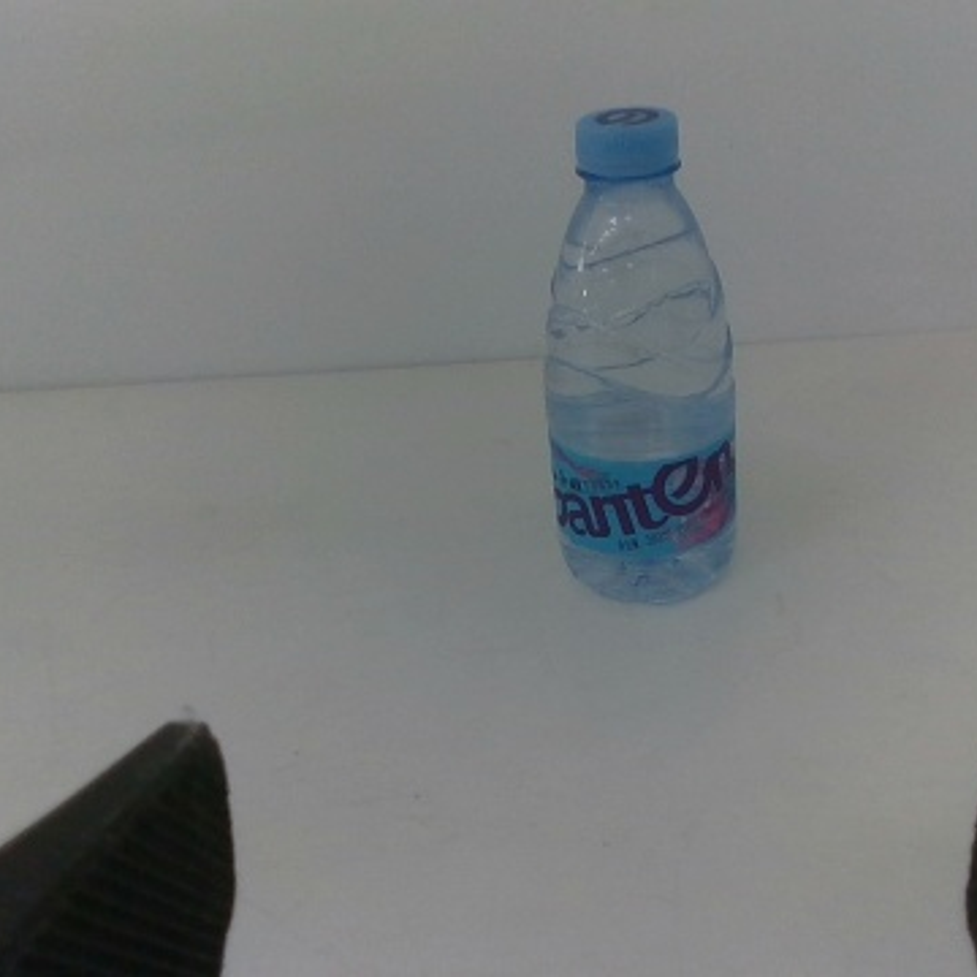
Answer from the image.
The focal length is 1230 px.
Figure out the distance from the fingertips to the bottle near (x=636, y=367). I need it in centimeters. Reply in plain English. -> approx 28.4 cm
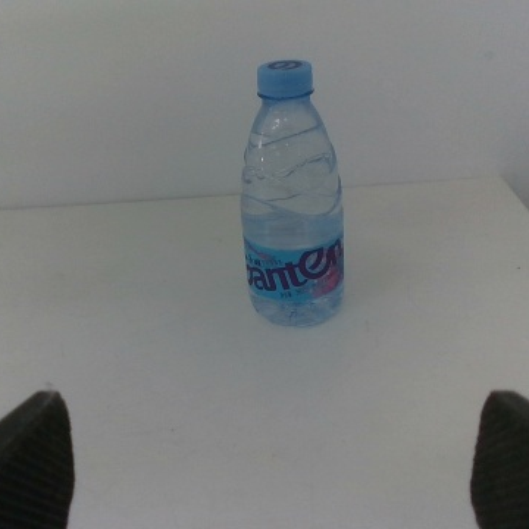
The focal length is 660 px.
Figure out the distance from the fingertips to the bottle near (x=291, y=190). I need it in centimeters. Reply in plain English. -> approx 28.4 cm
